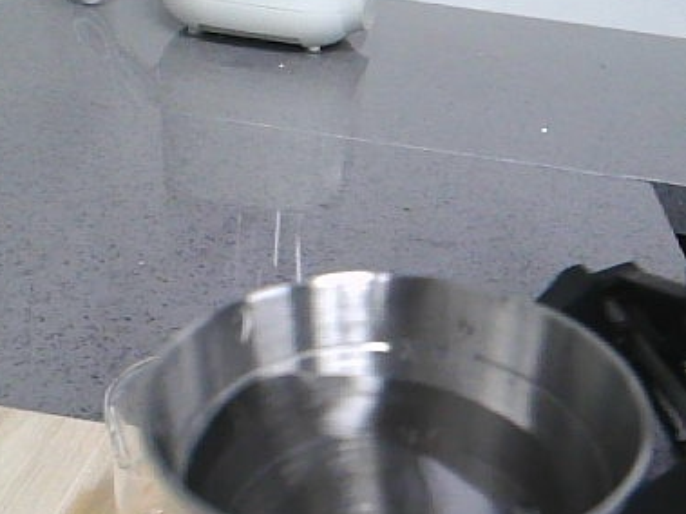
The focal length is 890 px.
relative depth pixel column 355, row 205 wrt pixel column 442, row 317 (centimeters) = 46.5
relative depth pixel column 113, row 161 wrt pixel column 558, row 321 (centimeters) = 48.9
relative depth pixel column 93, row 431 wrt pixel column 580, row 455 (centimeters) = 22.0
pixel column 362, row 444 camera distance (centimeters) = 11.2
3D dist pixel column 93, row 431 to pixel column 113, row 161 (centimeters) = 30.5
measured distance pixel column 362, row 444 to pixel column 355, row 205 (centimeters) = 46.5
